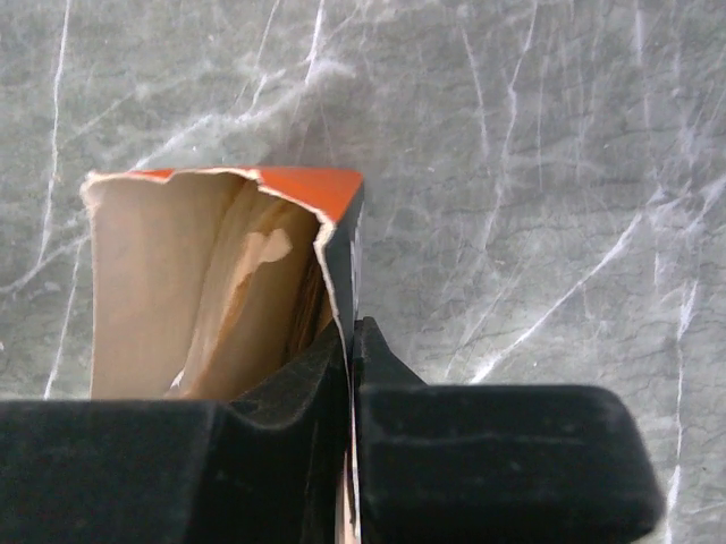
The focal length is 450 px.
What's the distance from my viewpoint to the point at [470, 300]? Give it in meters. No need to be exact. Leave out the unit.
0.23
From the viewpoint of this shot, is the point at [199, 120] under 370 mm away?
yes
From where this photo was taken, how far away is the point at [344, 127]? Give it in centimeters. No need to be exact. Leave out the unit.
21
